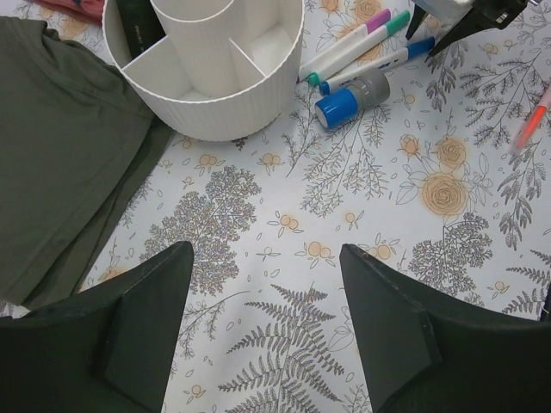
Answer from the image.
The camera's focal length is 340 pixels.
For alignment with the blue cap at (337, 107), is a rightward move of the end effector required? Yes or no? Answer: yes
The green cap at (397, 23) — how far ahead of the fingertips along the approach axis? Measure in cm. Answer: 27.3 centimeters
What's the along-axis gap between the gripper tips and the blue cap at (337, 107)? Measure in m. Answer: 0.180 meters
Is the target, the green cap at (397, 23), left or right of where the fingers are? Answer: right
